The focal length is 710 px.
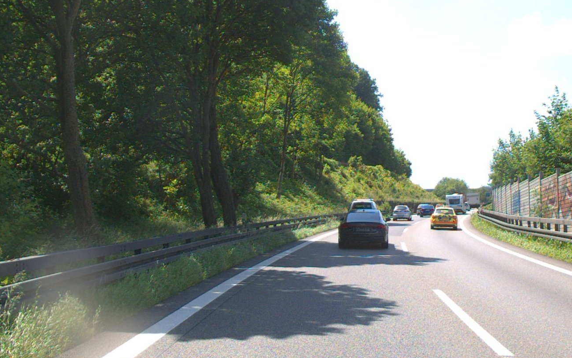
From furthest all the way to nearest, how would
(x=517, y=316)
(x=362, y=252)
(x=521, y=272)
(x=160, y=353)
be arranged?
(x=362, y=252)
(x=521, y=272)
(x=517, y=316)
(x=160, y=353)

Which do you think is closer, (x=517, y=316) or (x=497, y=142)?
(x=517, y=316)

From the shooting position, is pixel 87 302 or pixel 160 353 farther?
pixel 87 302

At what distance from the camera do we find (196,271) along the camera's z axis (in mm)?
14222

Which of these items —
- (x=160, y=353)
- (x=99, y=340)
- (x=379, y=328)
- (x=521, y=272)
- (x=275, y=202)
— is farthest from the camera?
(x=275, y=202)

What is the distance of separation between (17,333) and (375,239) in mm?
18916

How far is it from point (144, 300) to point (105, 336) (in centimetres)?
232

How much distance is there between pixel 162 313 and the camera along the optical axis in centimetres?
1021

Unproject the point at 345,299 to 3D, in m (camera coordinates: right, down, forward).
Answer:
(0.98, 1.91, 11.80)

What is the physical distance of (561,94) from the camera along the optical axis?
40494 millimetres

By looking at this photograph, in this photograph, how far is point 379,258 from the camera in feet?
69.1

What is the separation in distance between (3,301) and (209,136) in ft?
66.5

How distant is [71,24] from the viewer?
16460 mm

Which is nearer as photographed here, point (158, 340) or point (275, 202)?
point (158, 340)

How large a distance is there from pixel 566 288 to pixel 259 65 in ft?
73.2

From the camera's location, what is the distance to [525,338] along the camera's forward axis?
847 centimetres

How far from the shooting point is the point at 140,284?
10.9 meters

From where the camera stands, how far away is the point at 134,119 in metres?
27.4

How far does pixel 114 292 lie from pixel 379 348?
401cm

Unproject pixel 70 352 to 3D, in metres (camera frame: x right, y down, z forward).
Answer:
(-2.24, 1.72, 7.56)

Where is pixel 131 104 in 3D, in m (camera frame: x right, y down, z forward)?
(-6.08, -2.80, 28.85)

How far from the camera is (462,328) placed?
9068mm

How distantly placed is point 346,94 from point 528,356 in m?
59.2
